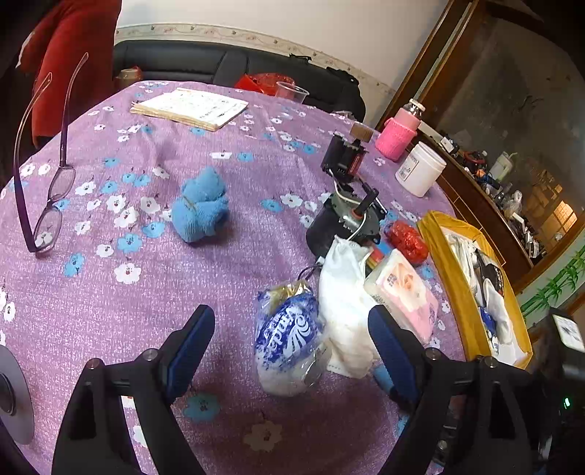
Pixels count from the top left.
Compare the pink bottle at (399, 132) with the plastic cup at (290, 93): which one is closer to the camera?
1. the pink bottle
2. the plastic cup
2. the plastic cup

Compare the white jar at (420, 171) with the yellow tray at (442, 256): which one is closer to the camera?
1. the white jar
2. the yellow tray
2. the yellow tray

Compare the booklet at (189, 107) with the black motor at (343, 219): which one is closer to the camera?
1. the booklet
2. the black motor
2. the black motor

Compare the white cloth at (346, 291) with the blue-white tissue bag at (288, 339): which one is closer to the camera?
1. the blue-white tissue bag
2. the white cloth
1. the blue-white tissue bag

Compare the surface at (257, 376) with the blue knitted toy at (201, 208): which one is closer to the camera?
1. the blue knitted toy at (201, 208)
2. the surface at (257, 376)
2. the surface at (257, 376)

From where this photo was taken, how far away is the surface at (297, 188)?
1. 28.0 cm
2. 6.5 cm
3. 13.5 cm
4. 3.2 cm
1. 28.0 cm

